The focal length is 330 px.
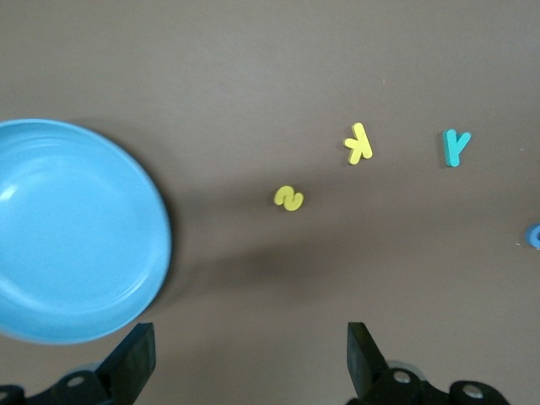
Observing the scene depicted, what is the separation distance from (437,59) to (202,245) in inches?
10.78

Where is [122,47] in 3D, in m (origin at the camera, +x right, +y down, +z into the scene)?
(-0.126, -0.133, 0.272)

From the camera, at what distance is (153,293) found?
29.2 centimetres

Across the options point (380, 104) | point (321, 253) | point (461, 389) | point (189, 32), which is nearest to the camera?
point (461, 389)

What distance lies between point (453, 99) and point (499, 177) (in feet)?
0.299

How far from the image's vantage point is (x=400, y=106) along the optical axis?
0.976 ft

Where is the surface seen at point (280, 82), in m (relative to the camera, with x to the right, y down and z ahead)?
(0.007, -0.109, 0.286)

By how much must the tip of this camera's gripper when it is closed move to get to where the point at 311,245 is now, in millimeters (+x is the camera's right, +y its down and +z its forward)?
(48, -25, 153)

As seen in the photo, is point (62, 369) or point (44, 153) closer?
point (44, 153)

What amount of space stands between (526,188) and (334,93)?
0.705 feet

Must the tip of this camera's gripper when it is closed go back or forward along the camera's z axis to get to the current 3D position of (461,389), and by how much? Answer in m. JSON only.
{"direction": "back", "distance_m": 0.067}

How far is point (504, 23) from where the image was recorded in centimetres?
28.9

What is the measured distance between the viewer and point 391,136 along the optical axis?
0.302 meters

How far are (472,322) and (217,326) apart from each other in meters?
0.269

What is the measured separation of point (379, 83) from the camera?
29.2 centimetres

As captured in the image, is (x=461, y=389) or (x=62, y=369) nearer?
(x=461, y=389)

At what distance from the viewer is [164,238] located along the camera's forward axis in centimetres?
28.7

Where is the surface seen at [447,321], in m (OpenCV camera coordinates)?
(0.185, 0.122, 0.344)

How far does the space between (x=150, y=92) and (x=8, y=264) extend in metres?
0.202

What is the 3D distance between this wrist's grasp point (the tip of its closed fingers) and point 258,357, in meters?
0.196

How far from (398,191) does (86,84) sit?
0.295 m

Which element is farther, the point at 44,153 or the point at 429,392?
the point at 44,153

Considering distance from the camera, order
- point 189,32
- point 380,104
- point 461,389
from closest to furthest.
point 461,389 < point 189,32 < point 380,104

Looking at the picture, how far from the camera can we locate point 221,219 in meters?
0.306

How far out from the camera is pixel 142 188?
282mm

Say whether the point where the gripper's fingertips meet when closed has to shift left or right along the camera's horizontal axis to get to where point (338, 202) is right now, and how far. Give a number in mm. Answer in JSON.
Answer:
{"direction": "right", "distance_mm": 73}

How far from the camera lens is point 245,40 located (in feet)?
0.909
